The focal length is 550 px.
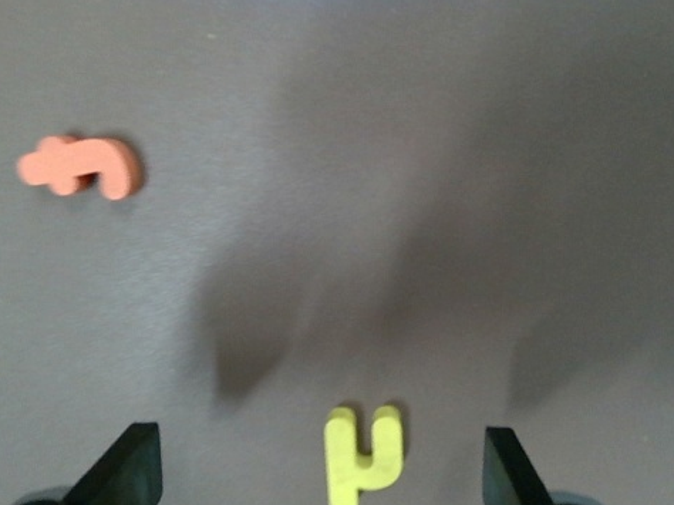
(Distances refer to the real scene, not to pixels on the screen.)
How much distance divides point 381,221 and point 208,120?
0.191ft

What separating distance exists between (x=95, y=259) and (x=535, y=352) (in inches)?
5.39

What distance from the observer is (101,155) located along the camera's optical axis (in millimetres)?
156

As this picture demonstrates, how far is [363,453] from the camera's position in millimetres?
176

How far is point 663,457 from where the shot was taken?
0.169 m

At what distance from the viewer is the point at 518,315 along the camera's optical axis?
16.3cm

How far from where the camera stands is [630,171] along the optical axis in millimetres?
152

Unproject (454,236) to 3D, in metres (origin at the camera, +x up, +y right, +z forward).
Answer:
(0.005, 0.034, 0.160)

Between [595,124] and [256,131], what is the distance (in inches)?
3.79

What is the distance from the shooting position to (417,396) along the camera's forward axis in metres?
0.172

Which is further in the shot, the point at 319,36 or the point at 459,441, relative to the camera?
the point at 459,441

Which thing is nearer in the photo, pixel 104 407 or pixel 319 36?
pixel 319 36

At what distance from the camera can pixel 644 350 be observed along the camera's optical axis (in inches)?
6.40

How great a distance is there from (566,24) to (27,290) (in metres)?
0.178

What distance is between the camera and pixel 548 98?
0.150 meters

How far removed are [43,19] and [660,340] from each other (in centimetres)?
20.4

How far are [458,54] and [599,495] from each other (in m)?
0.144

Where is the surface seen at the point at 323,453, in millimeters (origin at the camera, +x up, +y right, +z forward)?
(-64, -4, 178)

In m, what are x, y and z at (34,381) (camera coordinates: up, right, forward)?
(-0.042, -0.097, 0.182)

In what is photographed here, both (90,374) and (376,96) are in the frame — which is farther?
(90,374)

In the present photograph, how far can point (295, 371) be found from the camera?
0.173 metres
